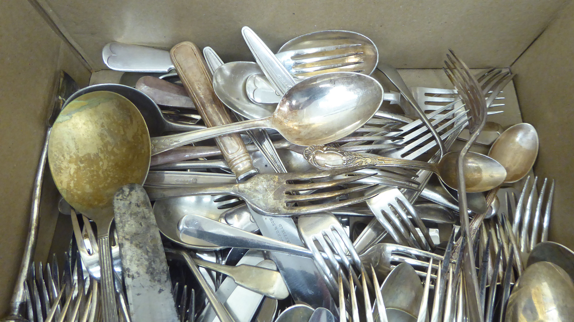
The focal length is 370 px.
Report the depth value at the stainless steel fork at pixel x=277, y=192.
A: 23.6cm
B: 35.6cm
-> A
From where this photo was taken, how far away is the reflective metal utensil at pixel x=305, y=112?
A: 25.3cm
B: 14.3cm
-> A
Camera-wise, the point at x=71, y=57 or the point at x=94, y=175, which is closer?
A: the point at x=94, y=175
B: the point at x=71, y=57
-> A
